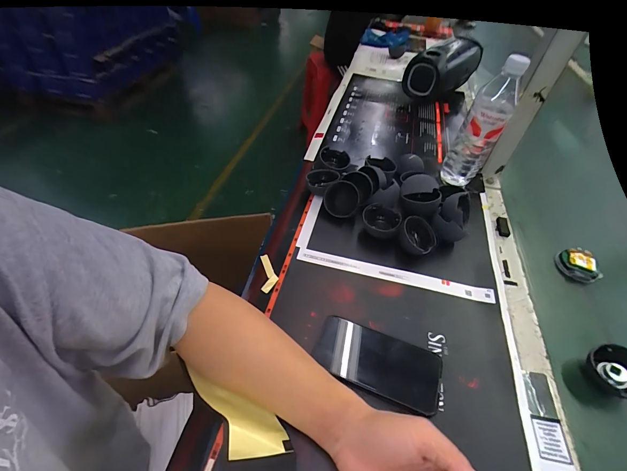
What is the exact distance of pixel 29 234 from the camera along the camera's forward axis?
0.210 m

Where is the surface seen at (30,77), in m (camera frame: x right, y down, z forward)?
(-1.757, -0.981, 1.909)

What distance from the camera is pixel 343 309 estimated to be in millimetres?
413

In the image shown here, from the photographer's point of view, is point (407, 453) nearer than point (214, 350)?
Yes

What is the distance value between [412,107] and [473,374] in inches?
27.66

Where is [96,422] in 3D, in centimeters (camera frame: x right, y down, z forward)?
(-25.3, 21.7, 35.8)

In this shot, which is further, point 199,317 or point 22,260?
point 199,317

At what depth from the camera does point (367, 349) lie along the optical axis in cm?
37.7

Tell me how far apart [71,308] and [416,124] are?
0.780 meters

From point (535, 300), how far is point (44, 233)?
57.4cm

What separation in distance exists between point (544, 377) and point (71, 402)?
0.513m

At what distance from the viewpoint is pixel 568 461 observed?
313 mm

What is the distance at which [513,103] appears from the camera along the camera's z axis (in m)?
0.509

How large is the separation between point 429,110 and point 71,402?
3.001ft

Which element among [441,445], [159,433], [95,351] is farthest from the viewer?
[159,433]

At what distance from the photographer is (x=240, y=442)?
27.9 centimetres

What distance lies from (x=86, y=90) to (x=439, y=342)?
94.85 inches

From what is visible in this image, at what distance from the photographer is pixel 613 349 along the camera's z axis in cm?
37.5

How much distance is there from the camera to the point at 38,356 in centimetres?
22.7

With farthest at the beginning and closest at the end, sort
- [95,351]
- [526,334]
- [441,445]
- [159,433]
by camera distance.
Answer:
[159,433] > [526,334] > [95,351] > [441,445]

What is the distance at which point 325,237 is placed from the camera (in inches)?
19.68

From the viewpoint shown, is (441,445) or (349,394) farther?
(349,394)

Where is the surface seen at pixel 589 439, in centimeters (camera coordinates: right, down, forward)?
(33.4, 24.7, 37.3)
